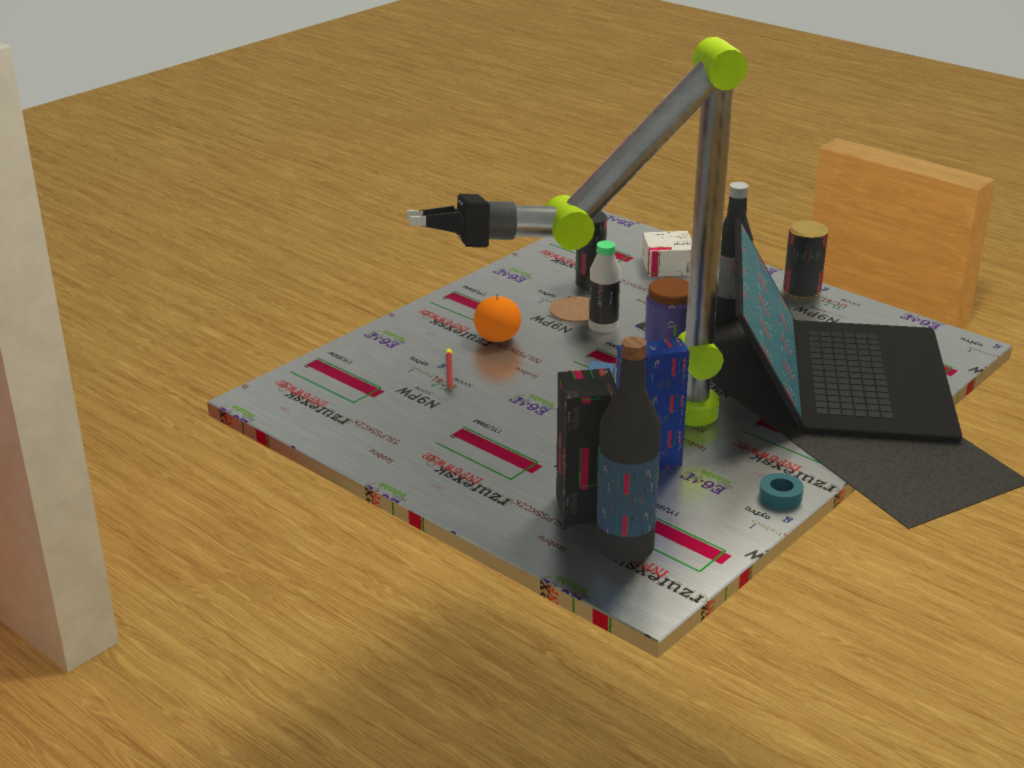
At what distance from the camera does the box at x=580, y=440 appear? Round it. 1.8 m
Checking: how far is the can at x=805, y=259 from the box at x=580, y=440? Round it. 0.8 m
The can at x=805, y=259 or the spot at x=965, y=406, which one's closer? The can at x=805, y=259
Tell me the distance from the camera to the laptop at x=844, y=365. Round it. 2.3 m
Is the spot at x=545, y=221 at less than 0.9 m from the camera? No
